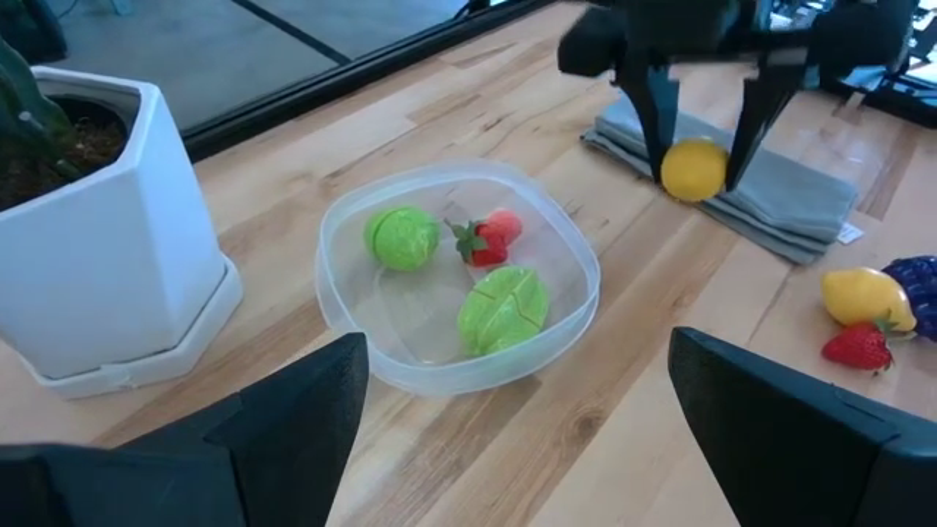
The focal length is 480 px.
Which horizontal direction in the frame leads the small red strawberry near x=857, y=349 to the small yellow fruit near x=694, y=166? left
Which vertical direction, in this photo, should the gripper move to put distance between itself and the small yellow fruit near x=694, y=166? down
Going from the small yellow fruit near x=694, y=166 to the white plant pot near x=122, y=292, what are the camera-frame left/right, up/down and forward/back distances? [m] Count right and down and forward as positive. (-0.325, 0.079, -0.065)
